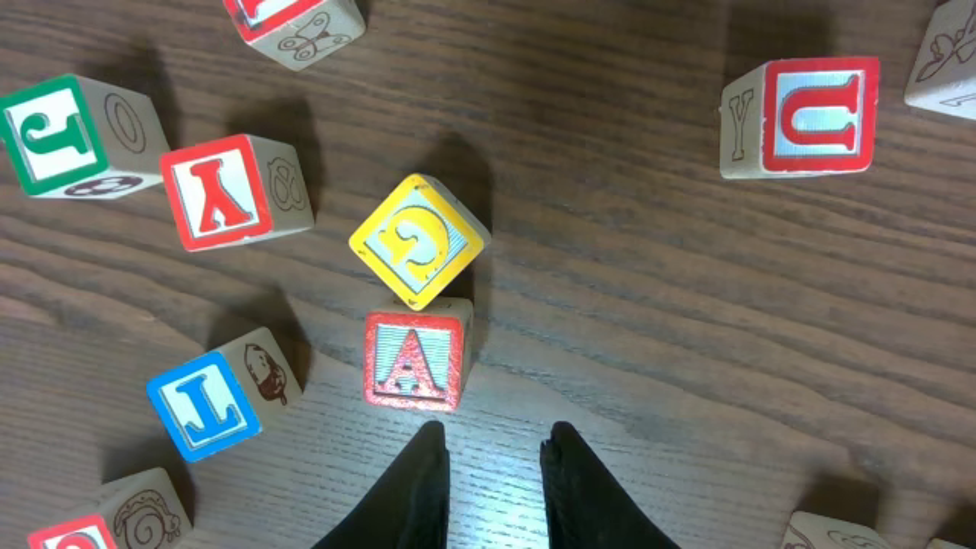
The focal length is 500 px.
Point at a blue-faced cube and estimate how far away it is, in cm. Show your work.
Position in the image: (218, 397)
Edges: (205, 353), (247, 438)
Apparent span = sqrt((247 - 205)^2 + (438 - 353)^2) = 95 px
True span: about 3.0 cm
Depth = focal length * true span / apparent span = 500 * 3.0 / 95 = 15.8 cm
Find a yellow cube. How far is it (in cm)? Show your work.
Position in the image: (421, 237)
Edges: (383, 203), (455, 275)
Apparent span = sqrt((455 - 383)^2 + (275 - 203)^2) = 102 px
True span: about 3.0 cm
Depth = focal length * true span / apparent span = 500 * 3.0 / 102 = 14.7 cm
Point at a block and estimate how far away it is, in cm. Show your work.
Position in the image: (83, 136)
Edges: (84, 78), (84, 199)
Apparent span = 199 - 78 = 121 px
True span: about 3.9 cm
Depth = focal length * true span / apparent span = 500 * 3.9 / 121 = 16.1 cm
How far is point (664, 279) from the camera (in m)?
0.172
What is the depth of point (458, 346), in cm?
14.9
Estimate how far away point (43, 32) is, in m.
0.175
